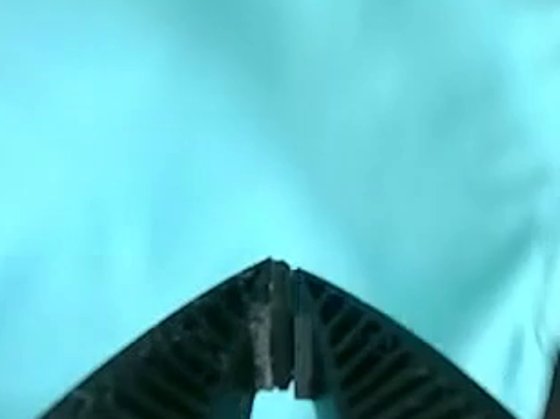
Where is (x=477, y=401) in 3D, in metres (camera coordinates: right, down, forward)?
(0.023, 0.022, 0.097)

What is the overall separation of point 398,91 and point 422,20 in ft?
0.054

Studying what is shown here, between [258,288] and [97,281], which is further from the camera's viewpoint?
[97,281]

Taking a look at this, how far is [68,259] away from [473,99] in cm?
9.9

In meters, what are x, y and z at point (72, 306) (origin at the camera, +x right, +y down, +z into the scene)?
(-0.048, 0.023, 0.198)

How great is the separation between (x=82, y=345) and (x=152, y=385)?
0.339 feet

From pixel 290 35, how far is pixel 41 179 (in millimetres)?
65

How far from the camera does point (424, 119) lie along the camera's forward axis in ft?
0.601

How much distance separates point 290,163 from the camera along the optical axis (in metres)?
0.186

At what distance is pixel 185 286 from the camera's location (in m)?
0.196

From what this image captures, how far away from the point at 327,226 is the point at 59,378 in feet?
0.243

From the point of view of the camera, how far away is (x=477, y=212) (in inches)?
7.44

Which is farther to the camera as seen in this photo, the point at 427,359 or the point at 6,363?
the point at 6,363

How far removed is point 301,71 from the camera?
17.9 cm

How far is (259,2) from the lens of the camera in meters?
0.175

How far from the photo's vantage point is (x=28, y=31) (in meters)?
0.177

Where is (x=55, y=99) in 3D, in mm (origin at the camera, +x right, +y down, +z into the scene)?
(-49, -24, 182)

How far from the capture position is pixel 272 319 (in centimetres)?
12.1

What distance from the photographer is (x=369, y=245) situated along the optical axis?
19.2cm

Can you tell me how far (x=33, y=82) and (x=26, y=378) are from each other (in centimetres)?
7.1

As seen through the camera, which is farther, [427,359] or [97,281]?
[97,281]
